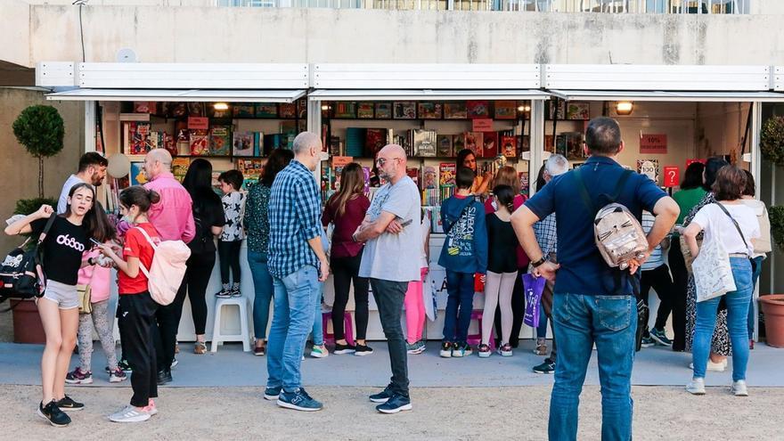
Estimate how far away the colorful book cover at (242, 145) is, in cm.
996.9
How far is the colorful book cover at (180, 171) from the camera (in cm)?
985.9
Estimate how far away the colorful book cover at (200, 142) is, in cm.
986.7
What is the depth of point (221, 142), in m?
9.930
